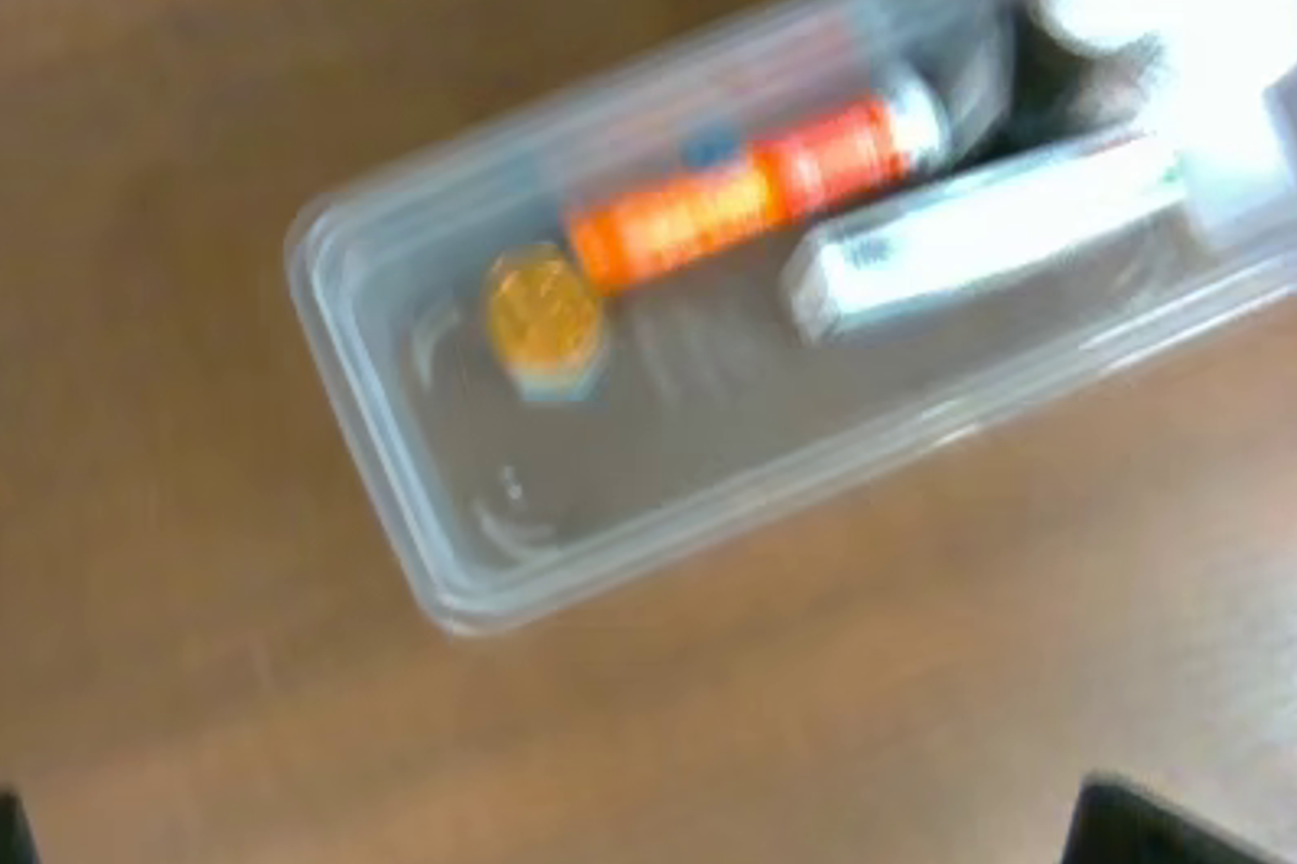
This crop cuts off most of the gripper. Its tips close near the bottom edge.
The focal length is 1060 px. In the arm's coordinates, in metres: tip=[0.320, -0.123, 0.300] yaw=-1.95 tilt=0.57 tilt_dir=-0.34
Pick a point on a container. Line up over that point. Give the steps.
Container: at (539, 497)
Where the gripper would land: (577, 654)
Gap right in the picture ~ -0.015 m
Gap up in the picture ~ 0.060 m
Picture right, in the arm's axes = (cos(yaw), sin(yaw)) = (cos(-1.95), sin(-1.95)) = (-0.370, -0.929)
Picture up, in the arm's axes = (-sin(yaw), cos(yaw)) = (0.929, -0.370)
Move = gap right * picture right + gap up * picture up = -0.015 * (-0.370, -0.929) + 0.060 * (0.929, -0.370) = (0.061, -0.008) m
Goal = tip + move = (0.320, -0.123) + (0.061, -0.008) = (0.381, -0.131) m
Length of the move = sqrt(0.061**2 + (-0.008)**2) = 0.062 m
Lined up already (within 0.02 m)? 0.062 >= 0.02, so no
